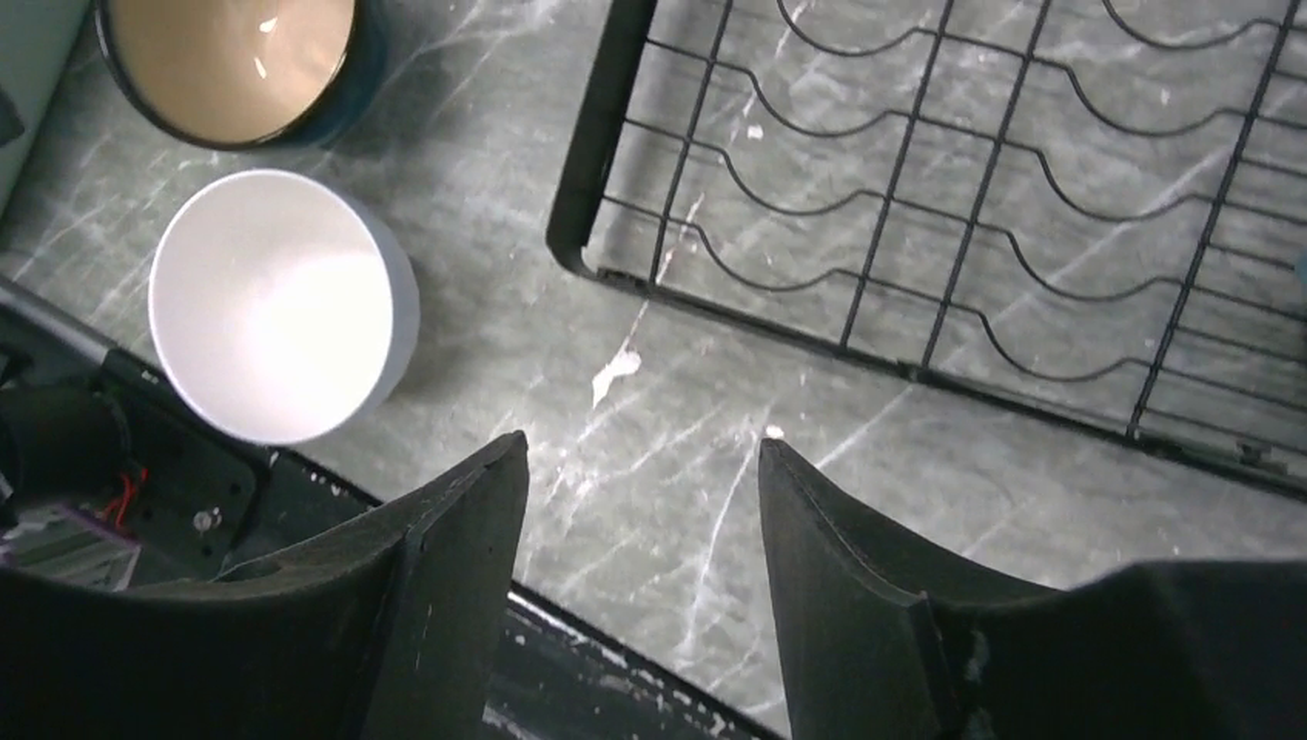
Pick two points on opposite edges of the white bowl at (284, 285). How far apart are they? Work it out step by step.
Actual size: about 12.1 cm
Edge pixels: (158, 250), (403, 373)
Size in the image = sqrt((403 - 158)^2 + (373 - 250)^2) = 274 px
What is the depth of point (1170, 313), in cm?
29.6
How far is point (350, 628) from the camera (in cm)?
6.8
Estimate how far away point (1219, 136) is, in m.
0.288
